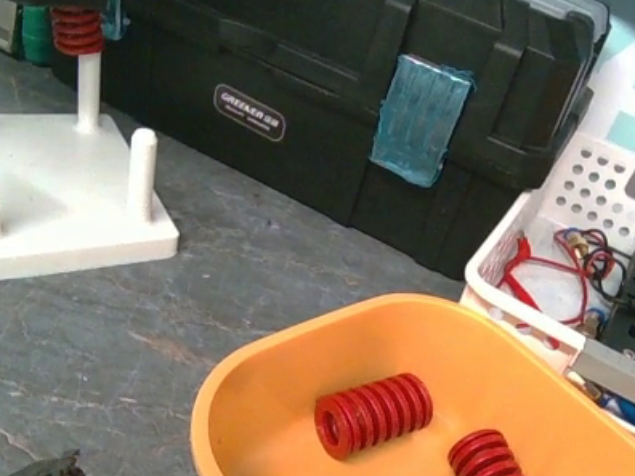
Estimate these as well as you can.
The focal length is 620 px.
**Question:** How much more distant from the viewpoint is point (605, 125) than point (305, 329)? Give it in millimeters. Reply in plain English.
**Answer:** 265 millimetres farther.

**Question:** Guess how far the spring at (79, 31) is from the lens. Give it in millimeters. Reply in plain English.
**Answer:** Approximately 399 millimetres.

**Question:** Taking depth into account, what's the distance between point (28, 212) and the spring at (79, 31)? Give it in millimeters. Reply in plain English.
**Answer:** Roughly 119 millimetres in a straight line.

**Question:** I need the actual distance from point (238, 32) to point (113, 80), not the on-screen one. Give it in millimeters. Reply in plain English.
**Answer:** It comes to 137 millimetres.

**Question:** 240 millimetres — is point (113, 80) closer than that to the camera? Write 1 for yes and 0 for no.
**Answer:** 0

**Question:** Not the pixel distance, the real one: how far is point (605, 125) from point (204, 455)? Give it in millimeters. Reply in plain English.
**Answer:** ~461 millimetres

